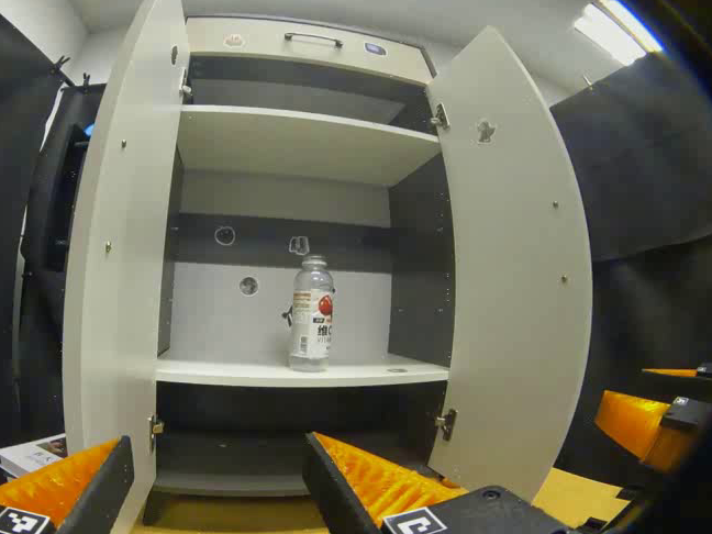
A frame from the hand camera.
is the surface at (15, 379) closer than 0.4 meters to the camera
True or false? false
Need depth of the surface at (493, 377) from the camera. roughly 44.4 centimeters
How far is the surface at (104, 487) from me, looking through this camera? roughly 7.8 centimeters
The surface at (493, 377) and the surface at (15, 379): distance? roughly 110.4 centimeters
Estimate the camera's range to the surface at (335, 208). roughly 76.8 centimeters
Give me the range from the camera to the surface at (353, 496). roughly 9.4 centimeters
